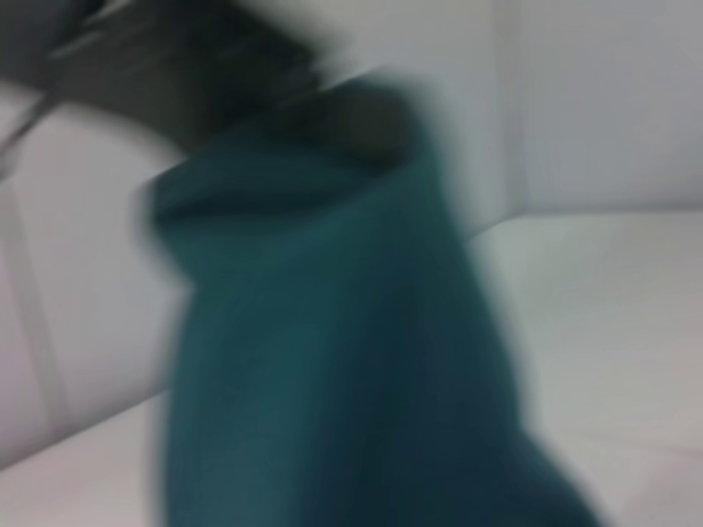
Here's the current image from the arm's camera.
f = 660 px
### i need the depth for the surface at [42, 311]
~25.1 in

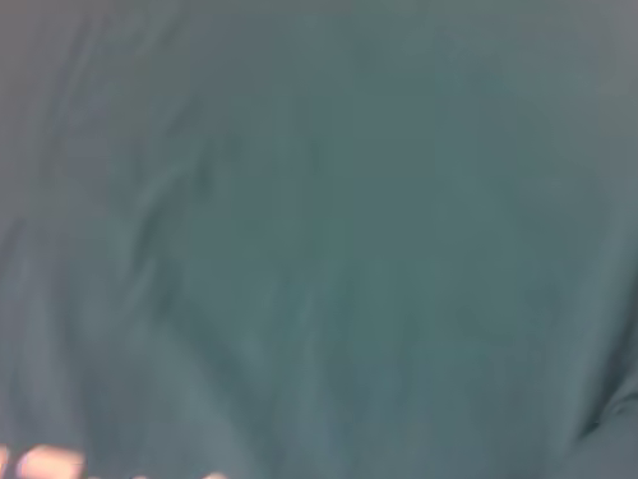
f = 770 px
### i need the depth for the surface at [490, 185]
~13.7 in

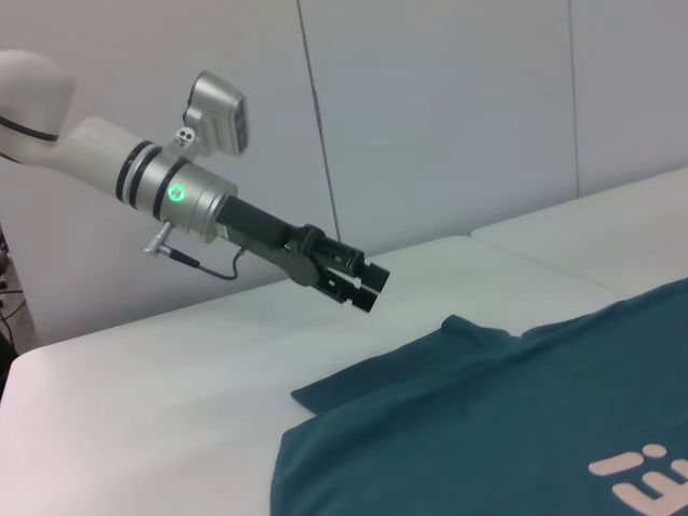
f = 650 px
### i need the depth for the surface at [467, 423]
~18.6 in

